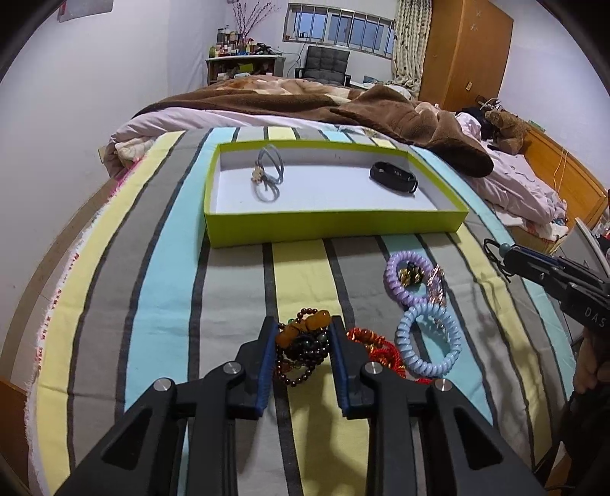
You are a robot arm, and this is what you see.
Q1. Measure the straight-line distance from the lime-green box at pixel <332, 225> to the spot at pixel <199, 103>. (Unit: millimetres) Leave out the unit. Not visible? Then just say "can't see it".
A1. 638

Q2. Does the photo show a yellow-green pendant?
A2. No.

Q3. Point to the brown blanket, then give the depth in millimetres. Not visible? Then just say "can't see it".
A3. <381, 110>, 626mm

